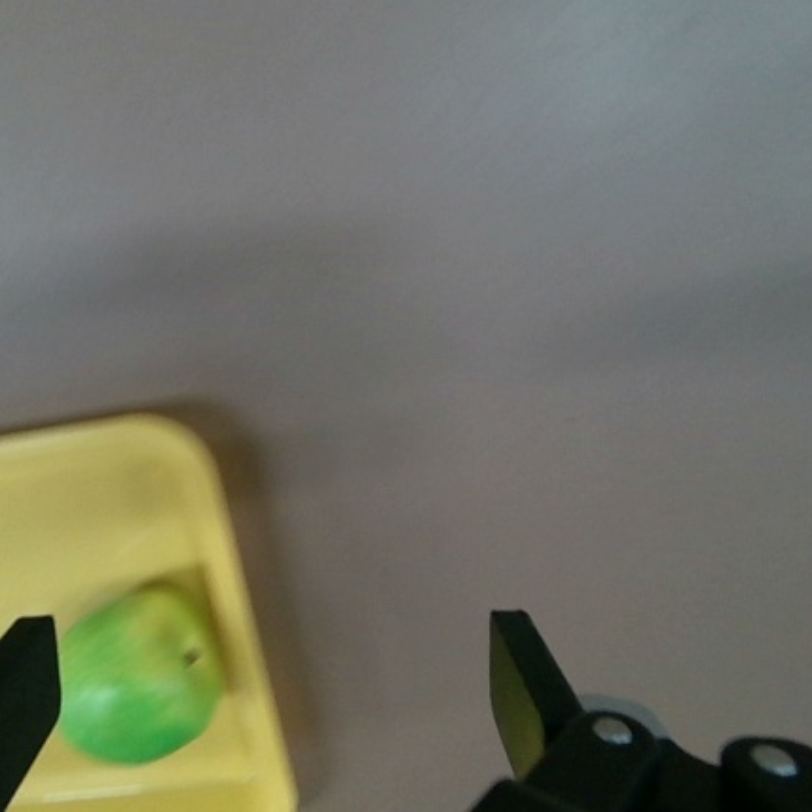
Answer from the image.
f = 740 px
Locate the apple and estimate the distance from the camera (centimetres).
(x=139, y=676), 33.9 cm
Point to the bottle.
The camera can't see the bottle from here.
